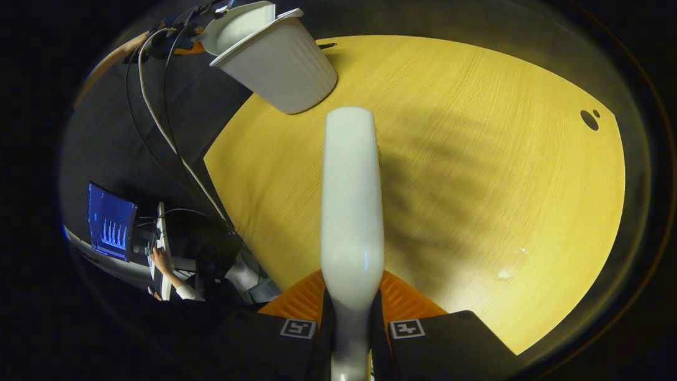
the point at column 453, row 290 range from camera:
18.6 cm
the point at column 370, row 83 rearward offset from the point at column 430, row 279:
14.8 cm
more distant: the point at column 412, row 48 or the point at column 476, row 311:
The point at column 412, row 48
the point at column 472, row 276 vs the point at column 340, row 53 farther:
The point at column 340, row 53
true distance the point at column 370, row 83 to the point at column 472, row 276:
42.4 cm
